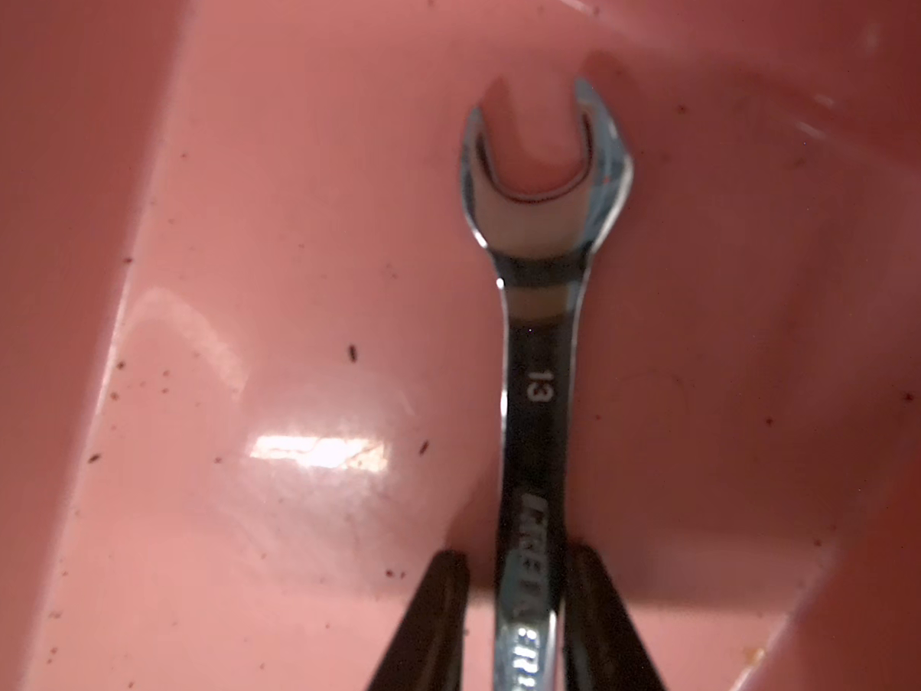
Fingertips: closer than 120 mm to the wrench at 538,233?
yep
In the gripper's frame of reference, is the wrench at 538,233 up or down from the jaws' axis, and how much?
up by 60 mm
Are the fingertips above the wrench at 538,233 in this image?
nope
